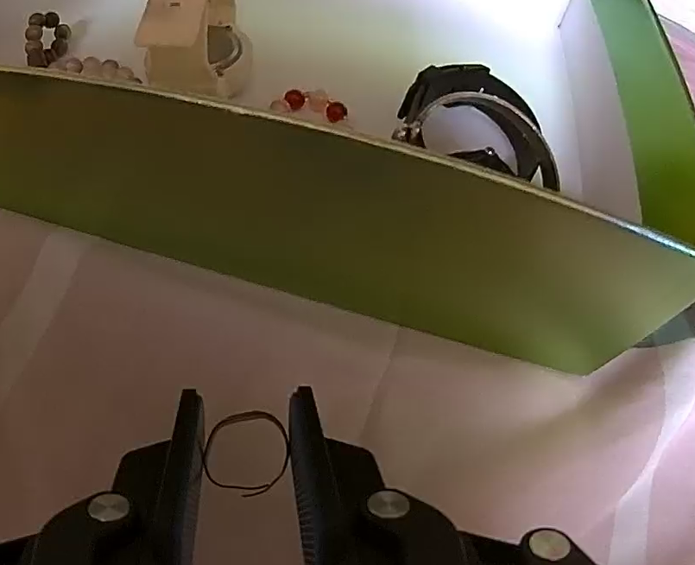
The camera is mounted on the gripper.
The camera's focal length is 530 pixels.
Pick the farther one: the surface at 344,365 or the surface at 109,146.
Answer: The surface at 344,365.
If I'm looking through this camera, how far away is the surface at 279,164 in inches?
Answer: 4.4 inches.
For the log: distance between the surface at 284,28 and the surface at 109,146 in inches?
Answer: 5.5 inches.
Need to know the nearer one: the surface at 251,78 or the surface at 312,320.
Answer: The surface at 312,320.
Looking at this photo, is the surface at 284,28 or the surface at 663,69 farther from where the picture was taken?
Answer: The surface at 284,28.
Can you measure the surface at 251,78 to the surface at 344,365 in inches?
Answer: 4.9 inches.
